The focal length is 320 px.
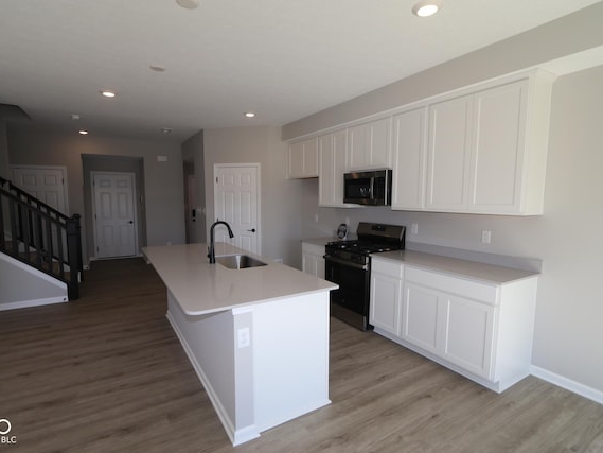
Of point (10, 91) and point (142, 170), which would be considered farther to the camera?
point (142, 170)

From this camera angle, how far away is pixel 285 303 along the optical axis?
2.10m

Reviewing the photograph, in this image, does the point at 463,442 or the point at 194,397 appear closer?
the point at 463,442

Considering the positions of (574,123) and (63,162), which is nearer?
(574,123)

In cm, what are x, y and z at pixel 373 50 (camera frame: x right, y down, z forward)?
(56, -137, 252)

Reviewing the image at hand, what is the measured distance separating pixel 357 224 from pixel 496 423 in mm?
2715

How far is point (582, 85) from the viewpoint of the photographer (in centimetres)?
235

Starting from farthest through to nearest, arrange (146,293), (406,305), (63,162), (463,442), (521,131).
(63,162) → (146,293) → (406,305) → (521,131) → (463,442)

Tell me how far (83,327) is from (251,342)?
2789 mm

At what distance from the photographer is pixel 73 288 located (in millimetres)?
4604

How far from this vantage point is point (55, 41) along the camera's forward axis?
7.79 feet

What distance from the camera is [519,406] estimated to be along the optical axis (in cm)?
232

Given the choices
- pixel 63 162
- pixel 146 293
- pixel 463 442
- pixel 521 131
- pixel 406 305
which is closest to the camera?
pixel 463 442

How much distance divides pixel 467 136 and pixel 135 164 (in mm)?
7201

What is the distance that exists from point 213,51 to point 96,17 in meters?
0.78

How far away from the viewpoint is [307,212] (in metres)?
5.41

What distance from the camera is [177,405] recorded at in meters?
2.31

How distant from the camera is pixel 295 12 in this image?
200 cm

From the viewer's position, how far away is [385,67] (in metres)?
2.84

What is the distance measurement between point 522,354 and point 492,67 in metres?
2.28

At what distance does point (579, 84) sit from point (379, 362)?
2.66 meters

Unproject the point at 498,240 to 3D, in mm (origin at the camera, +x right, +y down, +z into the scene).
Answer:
(1752, 123, 2888)

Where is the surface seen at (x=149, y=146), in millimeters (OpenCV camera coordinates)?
(-3184, -1667, 6781)
